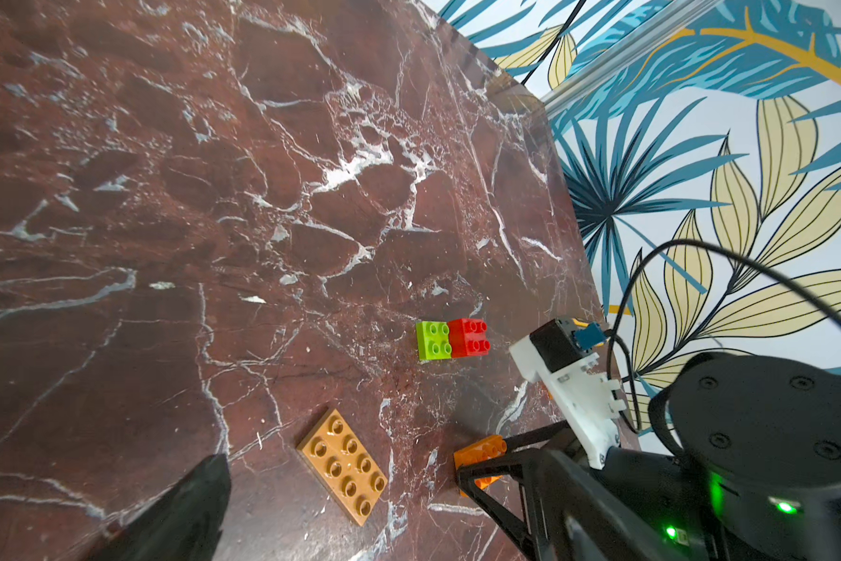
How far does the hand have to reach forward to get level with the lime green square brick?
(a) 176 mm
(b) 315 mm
a

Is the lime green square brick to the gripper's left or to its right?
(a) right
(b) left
a

